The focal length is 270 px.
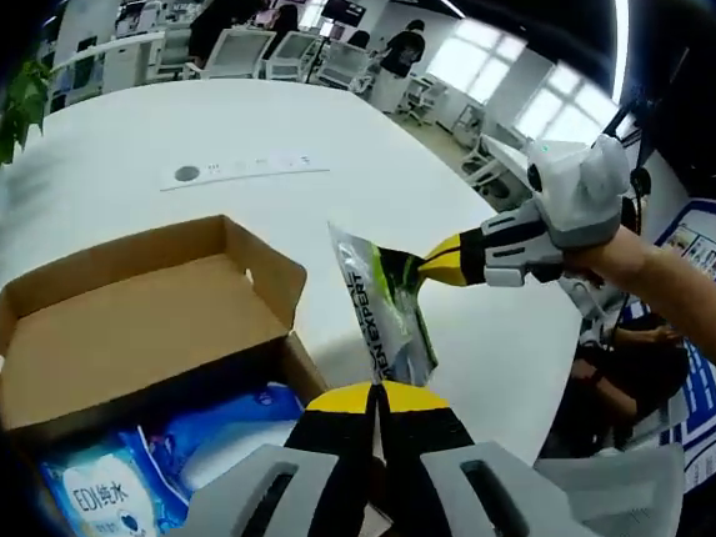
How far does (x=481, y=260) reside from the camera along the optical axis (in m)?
0.20

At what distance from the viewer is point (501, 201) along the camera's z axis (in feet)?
7.06

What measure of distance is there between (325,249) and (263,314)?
0.571 ft

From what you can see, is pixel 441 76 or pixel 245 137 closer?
pixel 245 137

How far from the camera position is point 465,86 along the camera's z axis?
388.9cm

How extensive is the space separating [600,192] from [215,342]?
9.88 inches

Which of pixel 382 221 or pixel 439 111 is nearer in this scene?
pixel 382 221

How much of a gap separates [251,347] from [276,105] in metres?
0.66

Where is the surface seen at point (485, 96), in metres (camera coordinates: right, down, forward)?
(2.306, -3.219, 3.737)

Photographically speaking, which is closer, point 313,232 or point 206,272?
point 206,272

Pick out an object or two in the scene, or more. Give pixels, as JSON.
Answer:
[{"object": "box", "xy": [133, 319]}]

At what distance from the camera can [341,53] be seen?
91.20 inches

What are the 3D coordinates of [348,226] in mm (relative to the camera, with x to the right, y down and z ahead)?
(-14, -59, 369)

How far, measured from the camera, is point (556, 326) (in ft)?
1.38

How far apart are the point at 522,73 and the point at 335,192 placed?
17.100ft

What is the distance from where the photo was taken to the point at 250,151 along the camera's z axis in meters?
0.40

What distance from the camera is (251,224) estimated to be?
0.31 metres

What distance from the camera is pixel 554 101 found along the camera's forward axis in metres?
2.91
